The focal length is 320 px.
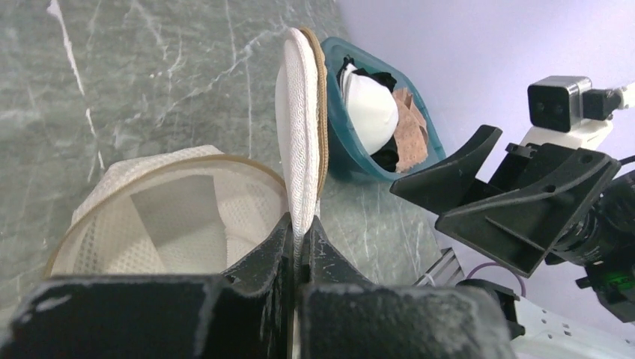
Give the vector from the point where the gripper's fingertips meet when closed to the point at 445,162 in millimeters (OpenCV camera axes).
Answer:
(126, -35, 150)

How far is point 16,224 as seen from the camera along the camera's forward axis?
218mm

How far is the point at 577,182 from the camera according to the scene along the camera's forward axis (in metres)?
0.217

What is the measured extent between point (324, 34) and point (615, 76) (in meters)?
0.526

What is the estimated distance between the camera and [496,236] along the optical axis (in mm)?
232

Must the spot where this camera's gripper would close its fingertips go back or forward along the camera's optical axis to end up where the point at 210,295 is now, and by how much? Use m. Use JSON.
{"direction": "back", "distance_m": 0.116}

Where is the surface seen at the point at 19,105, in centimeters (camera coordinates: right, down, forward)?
(-22.7, -5.8, 24.4)

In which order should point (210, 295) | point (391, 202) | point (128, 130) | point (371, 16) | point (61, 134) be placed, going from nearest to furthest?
point (210, 295) → point (61, 134) → point (128, 130) → point (391, 202) → point (371, 16)

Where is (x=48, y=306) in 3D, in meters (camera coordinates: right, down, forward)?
(-0.027, 0.013, 0.032)

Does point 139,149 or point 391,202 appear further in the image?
point 391,202

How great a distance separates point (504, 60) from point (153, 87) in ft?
2.080

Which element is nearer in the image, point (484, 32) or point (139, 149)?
point (139, 149)

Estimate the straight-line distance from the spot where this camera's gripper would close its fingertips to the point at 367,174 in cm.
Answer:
34.4

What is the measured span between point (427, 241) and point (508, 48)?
41.7 centimetres

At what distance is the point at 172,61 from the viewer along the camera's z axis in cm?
36.5

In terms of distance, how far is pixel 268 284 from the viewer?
69mm

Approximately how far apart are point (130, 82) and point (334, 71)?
0.276 m

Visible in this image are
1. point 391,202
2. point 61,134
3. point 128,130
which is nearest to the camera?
point 61,134

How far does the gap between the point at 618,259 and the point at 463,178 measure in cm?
15.8

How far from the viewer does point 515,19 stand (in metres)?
0.614

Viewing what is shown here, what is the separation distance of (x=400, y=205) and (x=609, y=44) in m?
0.440

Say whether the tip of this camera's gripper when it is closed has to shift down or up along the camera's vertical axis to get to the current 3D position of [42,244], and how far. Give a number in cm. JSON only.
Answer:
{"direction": "down", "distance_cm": 2.7}

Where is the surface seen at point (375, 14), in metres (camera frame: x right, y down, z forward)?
(0.145, -0.411, 0.791)

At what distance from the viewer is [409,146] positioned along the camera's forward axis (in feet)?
2.159

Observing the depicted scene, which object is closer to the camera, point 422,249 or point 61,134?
point 61,134

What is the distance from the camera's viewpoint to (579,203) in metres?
0.220

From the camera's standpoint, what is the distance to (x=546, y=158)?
10.19 inches
